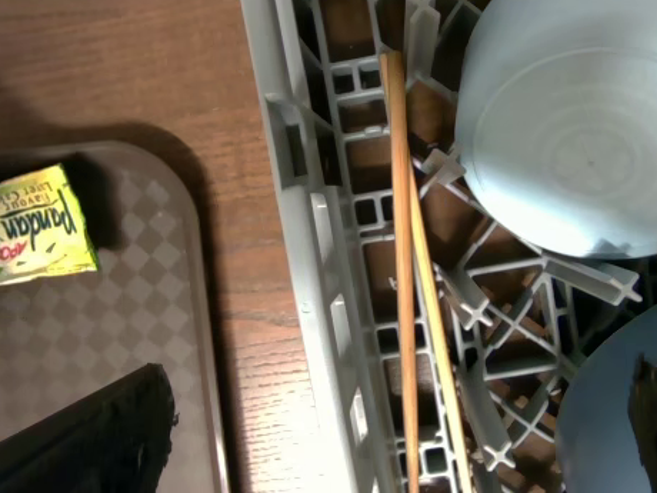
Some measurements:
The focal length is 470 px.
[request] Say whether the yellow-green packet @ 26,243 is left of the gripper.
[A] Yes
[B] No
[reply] [A]
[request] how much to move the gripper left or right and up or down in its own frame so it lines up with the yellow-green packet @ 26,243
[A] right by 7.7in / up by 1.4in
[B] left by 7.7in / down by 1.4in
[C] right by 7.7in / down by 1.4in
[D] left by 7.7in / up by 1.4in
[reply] [B]
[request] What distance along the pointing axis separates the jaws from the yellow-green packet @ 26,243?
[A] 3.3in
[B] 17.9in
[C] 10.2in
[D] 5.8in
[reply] [D]
